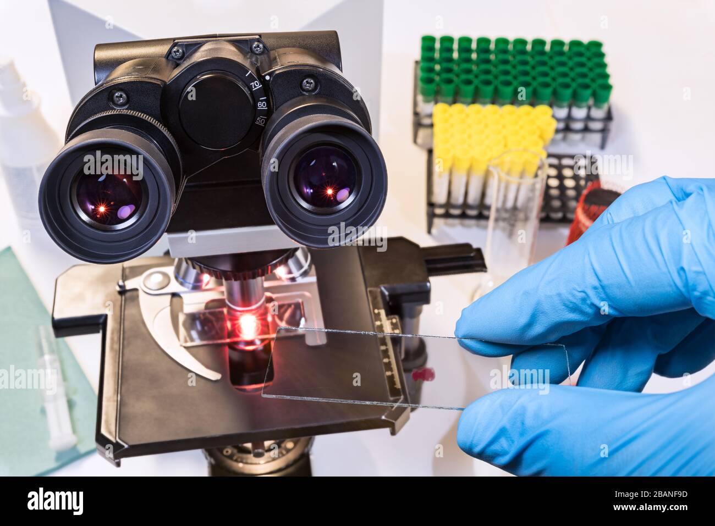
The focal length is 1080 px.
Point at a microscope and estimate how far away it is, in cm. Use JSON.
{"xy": [232, 249], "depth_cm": 38.6}
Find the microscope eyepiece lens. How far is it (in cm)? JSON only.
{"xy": [107, 199], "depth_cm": 35.6}
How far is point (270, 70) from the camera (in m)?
0.36
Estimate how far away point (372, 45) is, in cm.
46.3
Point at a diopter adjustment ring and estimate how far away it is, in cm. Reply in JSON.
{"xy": [140, 126], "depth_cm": 35.0}
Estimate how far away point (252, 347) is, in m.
0.42
